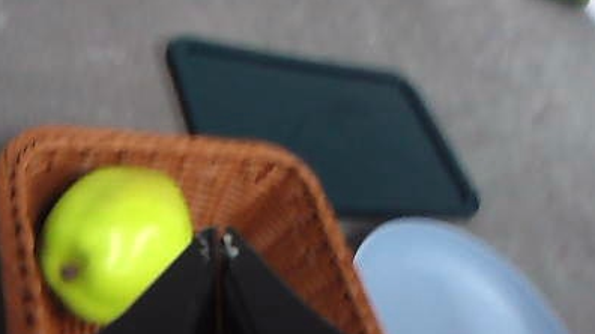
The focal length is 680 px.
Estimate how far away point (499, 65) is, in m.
0.815
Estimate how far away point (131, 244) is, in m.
0.312
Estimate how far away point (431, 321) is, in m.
0.489
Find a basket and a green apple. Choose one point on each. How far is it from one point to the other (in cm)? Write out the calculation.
Basket: at (253, 187), depth ≈ 42.7 cm
Green apple: at (119, 226), depth ≈ 31.2 cm
Gap across the image ≈ 6.7 cm
Depth gap = 42.7 - 31.2 = 11.5 cm
Straight-line distance = √(gap across the image² + depth gap²) = √(6.7² + 11.5²) = 13.3 cm
